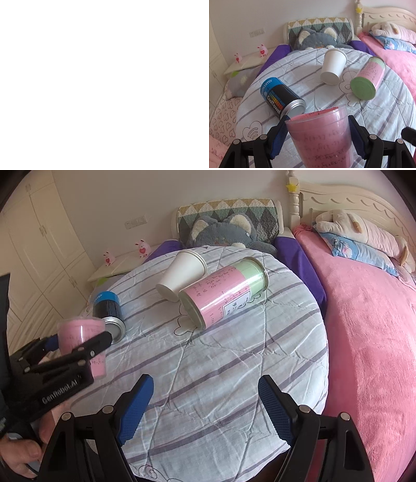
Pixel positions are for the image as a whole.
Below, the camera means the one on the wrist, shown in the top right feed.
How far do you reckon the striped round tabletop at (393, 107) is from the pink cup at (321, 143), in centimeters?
22.7 centimeters.
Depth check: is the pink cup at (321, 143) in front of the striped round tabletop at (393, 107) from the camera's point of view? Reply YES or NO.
YES.
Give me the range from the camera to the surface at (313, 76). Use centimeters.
31.4 centimeters.
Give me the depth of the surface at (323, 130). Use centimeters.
7.6 centimeters.
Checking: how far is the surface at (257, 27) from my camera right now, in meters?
1.070 meters.
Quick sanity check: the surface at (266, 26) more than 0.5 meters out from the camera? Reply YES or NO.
YES.
